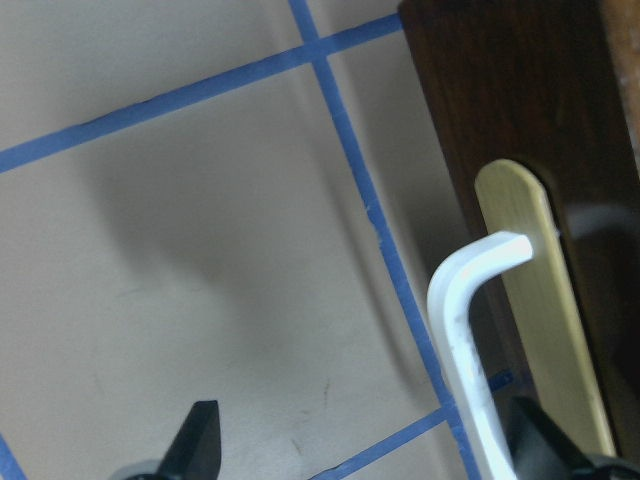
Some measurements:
Determine how far the end effector tips are from the white bar handle. ~73 millimeters
